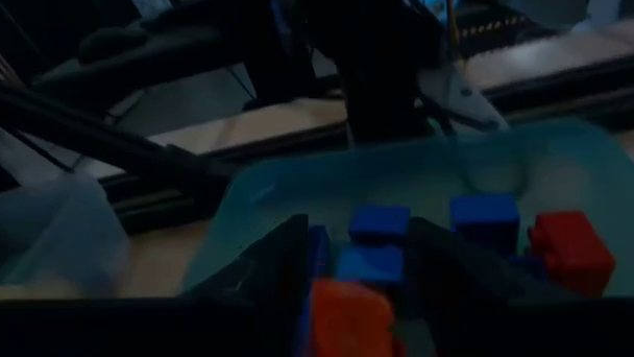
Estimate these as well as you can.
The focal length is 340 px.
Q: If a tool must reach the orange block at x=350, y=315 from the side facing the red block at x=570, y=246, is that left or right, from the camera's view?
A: right
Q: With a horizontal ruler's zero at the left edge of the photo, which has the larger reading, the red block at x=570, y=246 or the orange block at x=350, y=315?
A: the red block
